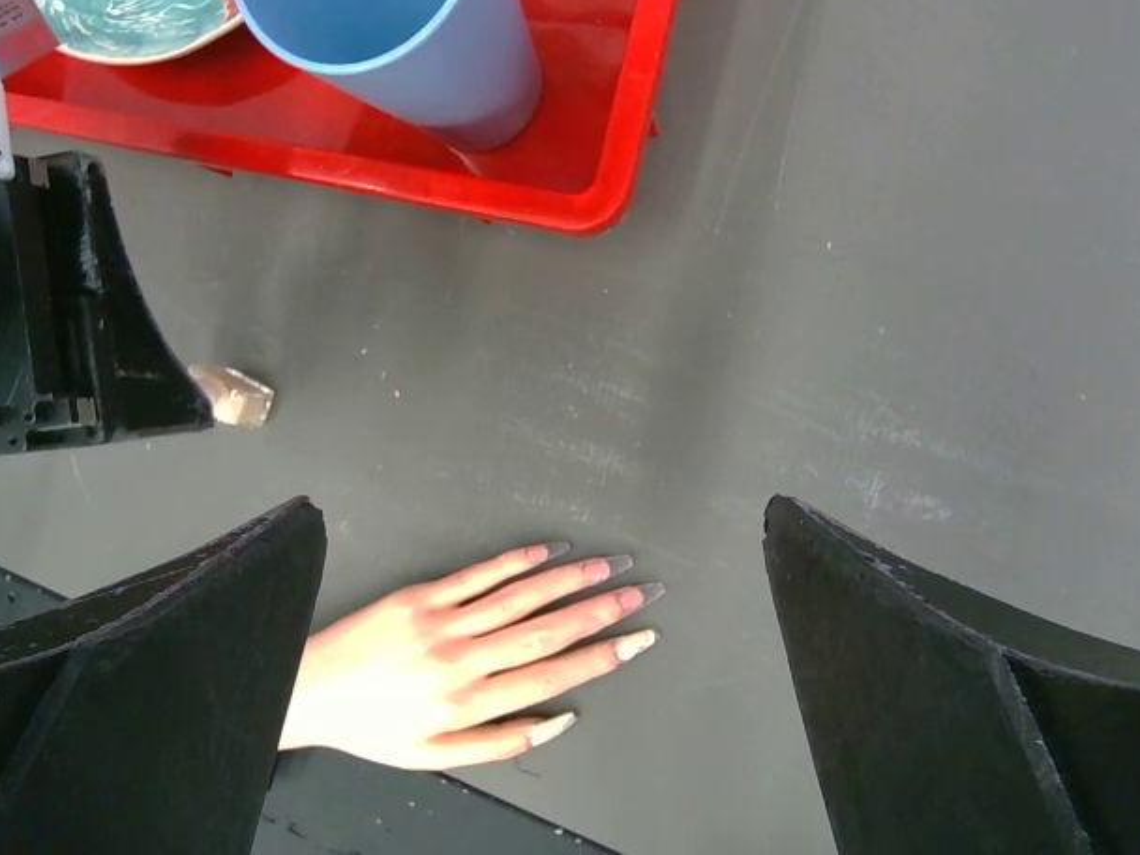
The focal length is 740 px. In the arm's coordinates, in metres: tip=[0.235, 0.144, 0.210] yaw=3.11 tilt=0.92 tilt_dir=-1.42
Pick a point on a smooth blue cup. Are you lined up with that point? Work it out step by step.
Smooth blue cup: at (422, 34)
Spot straight below the gripper: (647, 463)
Gap right in the picture ≈ -0.053 m
Gap up in the picture ≈ 0.136 m
Picture right, in the arm's axes = (cos(yaw), sin(yaw)) = (cos(3.11), sin(3.11)) = (-1.000, 0.032)
Picture up, in the arm's axes = (-sin(yaw), cos(yaw)) = (-0.032, -1.000)
Move = gap right × picture right + gap up × picture up = -0.053 × (-1.000, 0.032) + 0.136 × (-0.032, -1.000) = (0.049, -0.138) m
Target = tip + move = (0.235, 0.144) + (0.049, -0.138) = (0.284, 0.006) m
Length of the move = √(0.049² + (-0.138)²) = 0.146 m
Lined up (within 0.02 m)? 0.146 ≥ 0.02, so no
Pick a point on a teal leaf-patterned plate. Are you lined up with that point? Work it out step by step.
Teal leaf-patterned plate: at (119, 10)
Spot straight below the gripper: (647, 463)
Gap right in the picture ≈ -0.270 m
Gap up in the picture ≈ 0.234 m
Picture right, in the arm's axes = (cos(yaw), sin(yaw)) = (cos(3.11), sin(3.11)) = (-1.000, 0.032)
Picture up, in the arm's axes = (-sin(yaw), cos(yaw)) = (-0.032, -1.000)
Move = gap right × picture right + gap up × picture up = -0.270 × (-1.000, 0.032) + 0.234 × (-0.032, -1.000) = (0.263, -0.243) m
Target = tip + move = (0.235, 0.144) + (0.263, -0.243) = (0.498, -0.099) m
Length of the move = √(0.263² + (-0.243)²) = 0.358 m
Lined up (within 0.02 m)? 0.358 ≥ 0.02, so no
